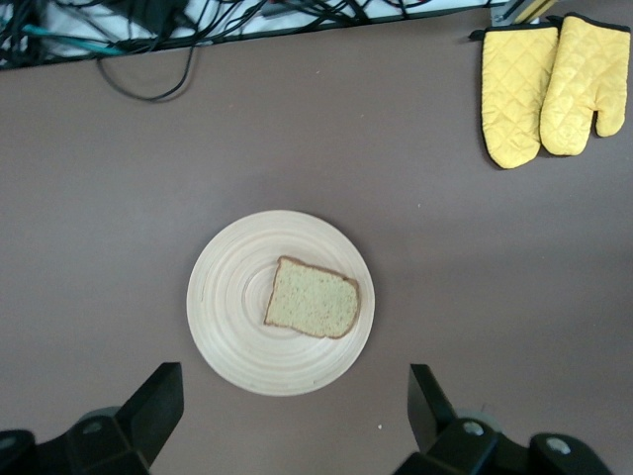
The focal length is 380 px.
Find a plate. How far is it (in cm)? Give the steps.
Location: (264, 360)
Edges: (187, 303), (374, 303)
Size in the image = 374 - 187 = 187 px
Actual size ≈ 30.5 cm
Depth = focal length × actual size / size in the image = 380 × 30.5 / 187 = 62.0 cm
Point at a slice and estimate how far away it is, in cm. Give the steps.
Location: (315, 301)
Edges: (273, 289), (358, 310)
Size in the image = √((358 - 273)² + (310 - 289)²) = 88 px
Actual size ≈ 14.3 cm
Depth = focal length × actual size / size in the image = 380 × 14.3 / 88 = 61.8 cm
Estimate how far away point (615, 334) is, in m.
0.679
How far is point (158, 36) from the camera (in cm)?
62.0
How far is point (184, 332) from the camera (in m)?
0.653
